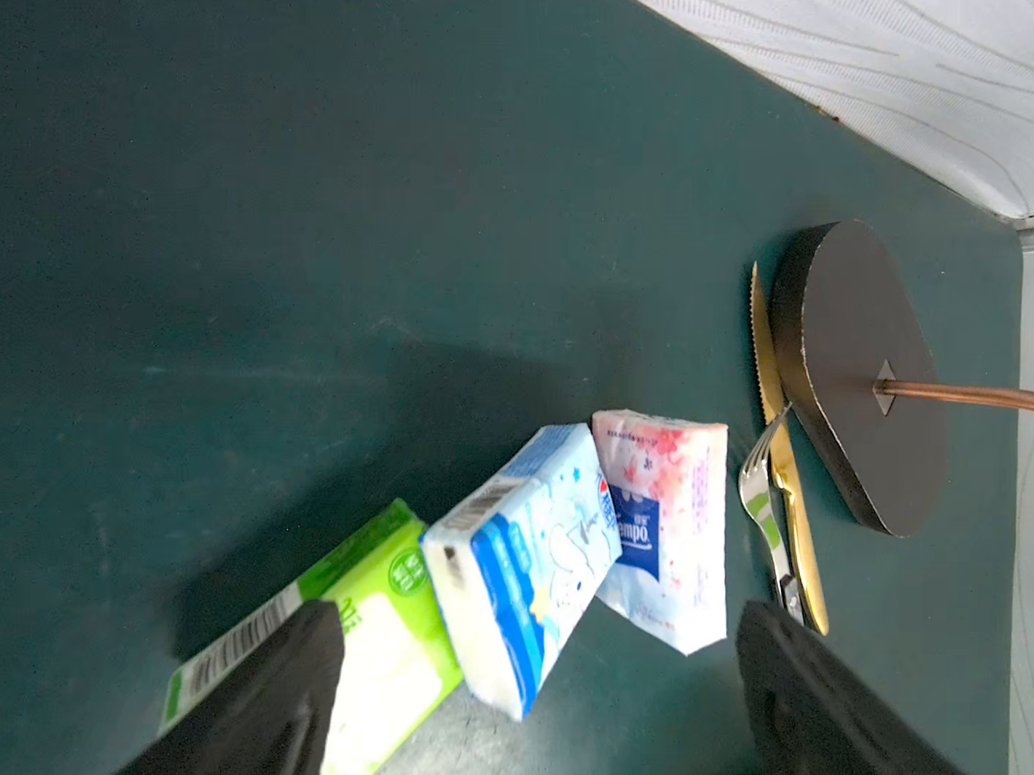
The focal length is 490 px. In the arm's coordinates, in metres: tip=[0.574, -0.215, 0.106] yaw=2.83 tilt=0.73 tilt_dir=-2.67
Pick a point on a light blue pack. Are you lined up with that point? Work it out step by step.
Light blue pack: at (524, 561)
Going straight down, the gripper lands at: (464, 567)
Error right in the picture ≈ 0.018 m
Error up in the picture ≈ -0.003 m
Picture right, in the arm's axes = (cos(yaw), sin(yaw)) = (cos(2.83), sin(2.83)) = (-0.952, 0.307)
Picture up, in the arm's axes = (-sin(yaw), cos(yaw)) = (-0.307, -0.952)
Move = error right × picture right + error up × picture up = 0.018 × (-0.952, 0.307) + (-0.003) × (-0.307, -0.952) = (-0.016, 0.008) m
Target = tip + move = (0.574, -0.215) + (-0.016, 0.008) = (0.558, -0.207) m
Distance to move = √((-0.016)² + 0.008²) = 0.018 m
Lined up (within 0.02 m)? 0.018 < 0.02, so yes
